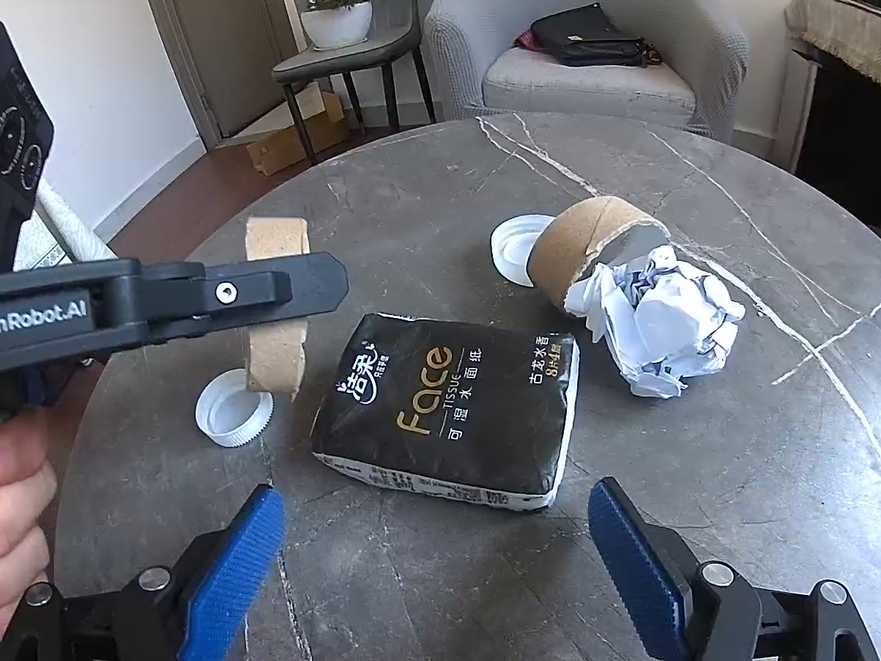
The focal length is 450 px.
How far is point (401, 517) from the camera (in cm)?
13.3
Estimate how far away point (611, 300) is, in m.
0.137
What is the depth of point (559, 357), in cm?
13.1
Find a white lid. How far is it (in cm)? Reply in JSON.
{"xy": [513, 249], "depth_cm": 19.6}
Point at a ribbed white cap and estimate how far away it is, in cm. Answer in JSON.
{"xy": [231, 414], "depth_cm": 16.7}
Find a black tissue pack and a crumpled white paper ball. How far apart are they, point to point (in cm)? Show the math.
Black tissue pack: at (447, 414), depth ≈ 12.9 cm
Crumpled white paper ball: at (663, 330), depth ≈ 12.6 cm
Gap across the image ≈ 7.1 cm
Depth gap = 12.9 - 12.6 = 0.3 cm
Straight-line distance = √(gap across the image² + depth gap²) = √(7.1² + 0.3²) = 7.1 cm
